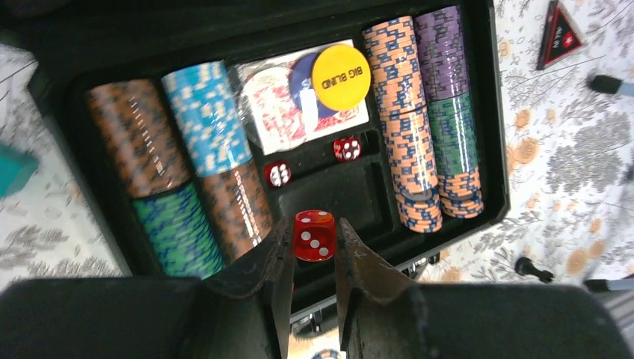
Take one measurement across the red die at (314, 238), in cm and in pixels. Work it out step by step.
True span ≈ 2.1 cm
Endpoints: (314, 210), (314, 261)
Span in the image = 261 - 210 = 51 px
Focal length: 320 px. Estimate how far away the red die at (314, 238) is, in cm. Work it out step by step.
Depth = focal length · true span / span in the image = 320 · 2.1 / 51 = 13.2 cm
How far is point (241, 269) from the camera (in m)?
0.085
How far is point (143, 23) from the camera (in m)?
0.174
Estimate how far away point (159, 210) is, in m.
0.206
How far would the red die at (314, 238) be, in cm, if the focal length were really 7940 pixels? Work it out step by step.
Depth = focal length · true span / span in the image = 7940 · 2.1 / 51 = 326.9 cm
